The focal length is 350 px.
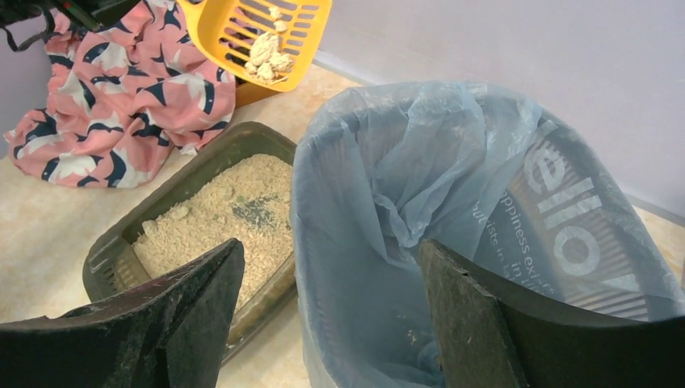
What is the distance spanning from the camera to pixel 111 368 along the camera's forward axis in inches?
2.44

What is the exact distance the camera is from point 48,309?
507 mm

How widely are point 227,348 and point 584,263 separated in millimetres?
384

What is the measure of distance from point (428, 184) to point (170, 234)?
0.395 meters

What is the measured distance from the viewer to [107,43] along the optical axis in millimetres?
650

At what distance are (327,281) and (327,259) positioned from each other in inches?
0.75

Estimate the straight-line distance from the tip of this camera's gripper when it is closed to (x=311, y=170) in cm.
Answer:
13.6

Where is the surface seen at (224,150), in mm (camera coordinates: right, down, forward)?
(-192, -74, 571)

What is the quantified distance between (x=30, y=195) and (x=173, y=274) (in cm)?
70.1

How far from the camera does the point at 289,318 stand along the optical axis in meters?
0.499

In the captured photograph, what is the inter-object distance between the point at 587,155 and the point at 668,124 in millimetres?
377

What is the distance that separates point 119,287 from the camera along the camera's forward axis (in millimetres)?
453

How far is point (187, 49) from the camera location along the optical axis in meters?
0.641

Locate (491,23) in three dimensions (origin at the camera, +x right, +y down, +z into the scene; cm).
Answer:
(23.1, -26.8, 53.9)

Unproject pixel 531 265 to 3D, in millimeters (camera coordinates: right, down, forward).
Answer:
(178, 65, 327)

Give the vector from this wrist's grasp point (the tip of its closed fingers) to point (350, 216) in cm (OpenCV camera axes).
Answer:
(1.1, -0.1, 19.0)

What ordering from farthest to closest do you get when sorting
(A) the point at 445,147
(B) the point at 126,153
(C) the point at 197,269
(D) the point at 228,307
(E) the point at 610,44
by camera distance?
(B) the point at 126,153 > (E) the point at 610,44 > (A) the point at 445,147 > (D) the point at 228,307 > (C) the point at 197,269

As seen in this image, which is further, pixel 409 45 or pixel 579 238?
pixel 409 45

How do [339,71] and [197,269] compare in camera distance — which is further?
[339,71]

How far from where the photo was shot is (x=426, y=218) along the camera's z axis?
1.246ft

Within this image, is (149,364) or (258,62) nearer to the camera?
(149,364)

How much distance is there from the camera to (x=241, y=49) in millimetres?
306

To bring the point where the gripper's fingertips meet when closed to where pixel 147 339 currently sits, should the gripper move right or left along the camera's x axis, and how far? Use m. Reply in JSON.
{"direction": "left", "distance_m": 0.037}

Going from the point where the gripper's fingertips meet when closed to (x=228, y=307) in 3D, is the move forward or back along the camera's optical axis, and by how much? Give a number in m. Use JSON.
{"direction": "back", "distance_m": 0.022}

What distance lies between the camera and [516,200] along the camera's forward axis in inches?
13.25

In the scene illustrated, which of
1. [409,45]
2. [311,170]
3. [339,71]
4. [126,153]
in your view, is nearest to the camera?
[311,170]

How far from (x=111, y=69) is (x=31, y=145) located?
187 mm
